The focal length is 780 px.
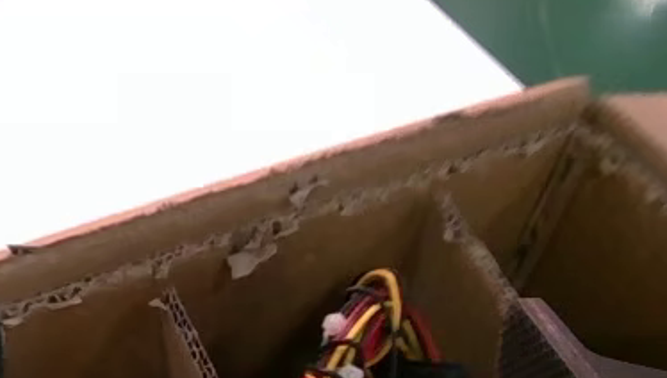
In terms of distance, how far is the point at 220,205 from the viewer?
24.1cm

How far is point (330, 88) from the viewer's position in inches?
29.41

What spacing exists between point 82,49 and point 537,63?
137.6cm

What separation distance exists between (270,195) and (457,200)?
8.0cm

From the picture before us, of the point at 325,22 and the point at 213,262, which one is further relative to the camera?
the point at 325,22

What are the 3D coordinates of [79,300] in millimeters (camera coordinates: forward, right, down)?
(227, -77, 34)

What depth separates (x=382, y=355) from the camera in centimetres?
22.7

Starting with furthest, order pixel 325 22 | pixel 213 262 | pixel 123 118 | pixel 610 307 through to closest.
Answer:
1. pixel 325 22
2. pixel 123 118
3. pixel 610 307
4. pixel 213 262

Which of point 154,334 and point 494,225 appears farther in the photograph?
point 494,225

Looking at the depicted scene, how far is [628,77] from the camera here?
6.296 feet

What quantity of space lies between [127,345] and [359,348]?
8.7 cm

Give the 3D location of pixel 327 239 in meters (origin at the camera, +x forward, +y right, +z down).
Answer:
(0.270, -0.003, 0.018)

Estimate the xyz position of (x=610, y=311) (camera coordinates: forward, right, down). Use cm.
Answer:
(31.3, 10.3, 4.7)

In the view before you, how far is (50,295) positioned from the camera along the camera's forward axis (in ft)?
0.729

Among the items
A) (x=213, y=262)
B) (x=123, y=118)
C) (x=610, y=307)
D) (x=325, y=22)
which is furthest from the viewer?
(x=325, y=22)

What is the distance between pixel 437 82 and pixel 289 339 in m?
0.509

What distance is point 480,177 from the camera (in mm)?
294

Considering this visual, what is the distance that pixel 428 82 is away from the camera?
76.9cm

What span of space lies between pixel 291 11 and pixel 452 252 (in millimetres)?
600

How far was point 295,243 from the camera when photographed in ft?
0.865

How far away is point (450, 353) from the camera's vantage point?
0.280 metres

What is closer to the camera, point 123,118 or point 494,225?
point 494,225

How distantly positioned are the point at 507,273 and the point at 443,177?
92 millimetres
